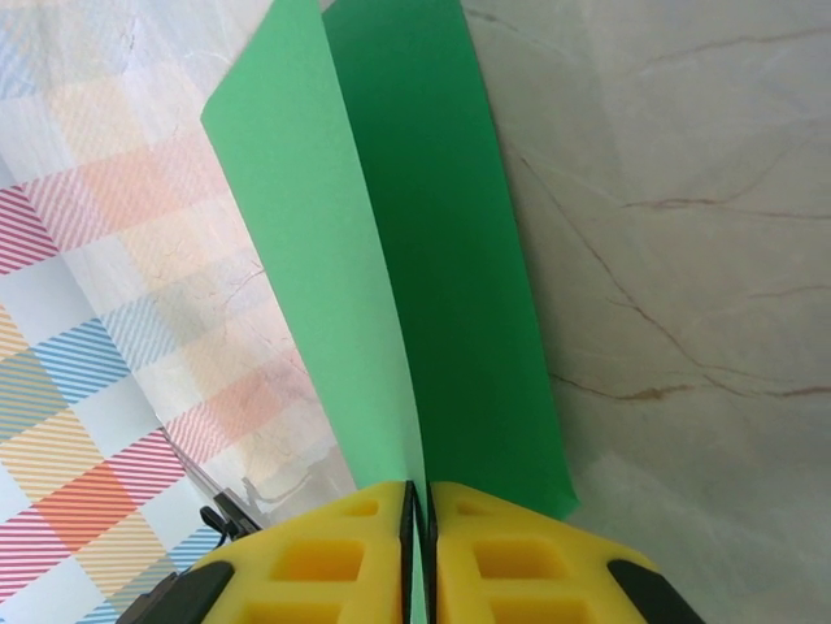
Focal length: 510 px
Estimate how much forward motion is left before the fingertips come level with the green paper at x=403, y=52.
17 millimeters

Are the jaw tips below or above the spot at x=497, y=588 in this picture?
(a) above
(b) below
(a)

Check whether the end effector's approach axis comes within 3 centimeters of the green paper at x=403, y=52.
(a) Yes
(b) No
(b)

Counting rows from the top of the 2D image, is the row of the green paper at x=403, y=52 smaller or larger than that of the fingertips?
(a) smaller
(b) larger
(a)

